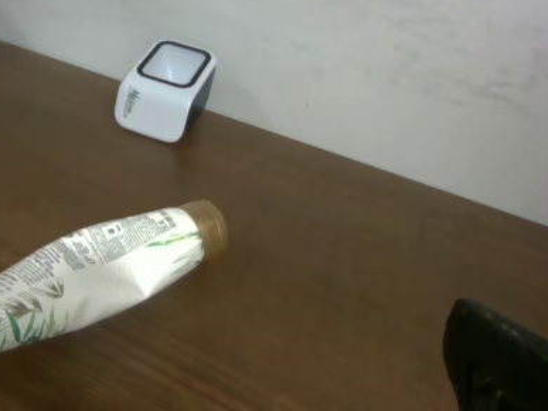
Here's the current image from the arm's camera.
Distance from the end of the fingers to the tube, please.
8.7 inches
